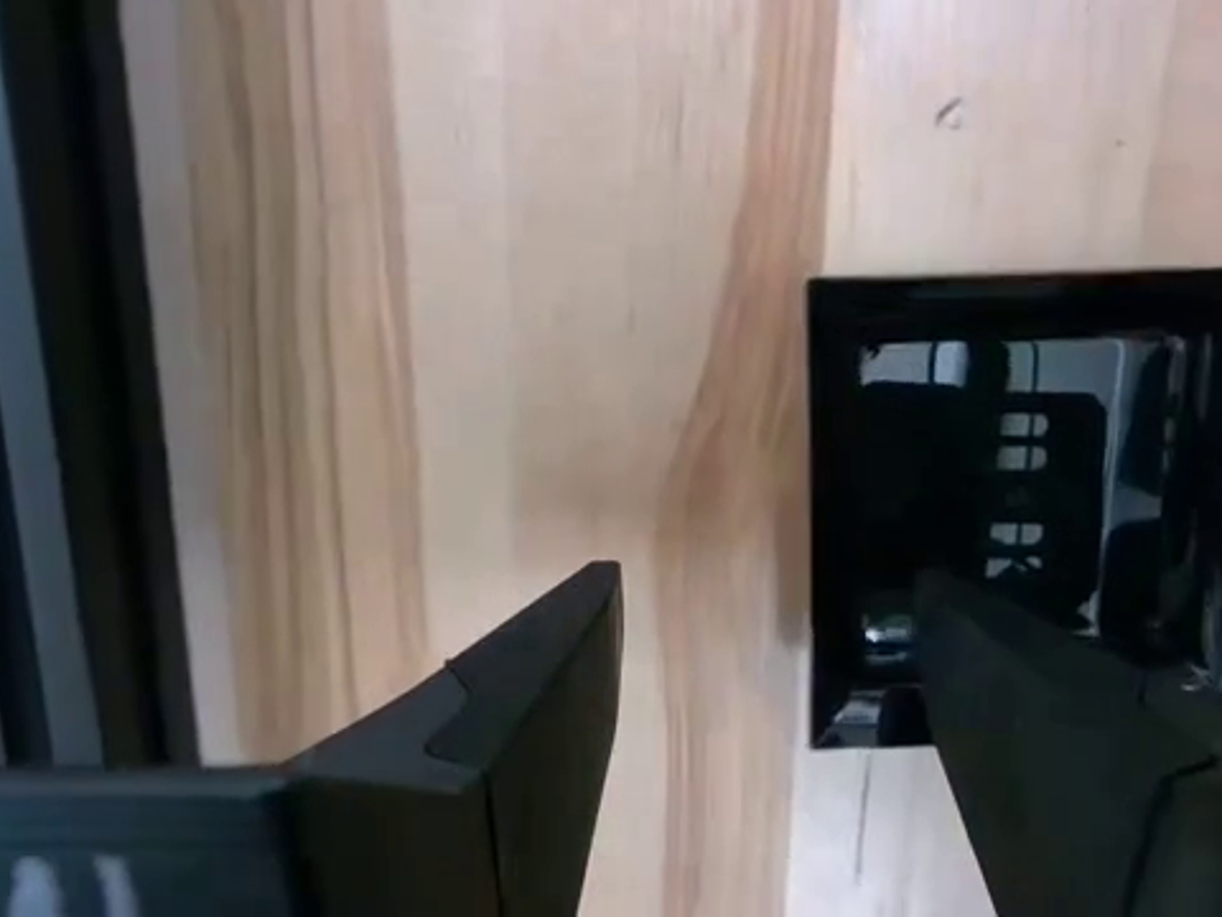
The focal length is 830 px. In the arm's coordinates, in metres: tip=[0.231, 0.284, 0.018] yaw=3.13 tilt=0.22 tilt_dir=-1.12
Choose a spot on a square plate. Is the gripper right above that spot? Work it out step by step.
Square plate: pixel (1047, 485)
Spot straight below the gripper: (786, 582)
Error right in the picture ≈ 0.037 m
Error up in the picture ≈ 0.015 m
Picture right, in the arm's axes = (cos(yaw), sin(yaw)) = (cos(3.13), sin(3.13)) = (-1.000, 0.012)
Picture up, in the arm's axes = (-sin(yaw), cos(yaw)) = (-0.012, -1.000)
Move = error right × picture right + error up × picture up = 0.037 × (-1.000, 0.012) + 0.015 × (-0.012, -1.000) = (-0.037, -0.015) m
Goal = tip + move = (0.231, 0.284) + (-0.037, -0.015) = (0.194, 0.269) m
Distance to move = √((-0.037)² + (-0.015)²) = 0.040 m
Lined up (within 0.02 m)? 0.040 ≥ 0.02, so no
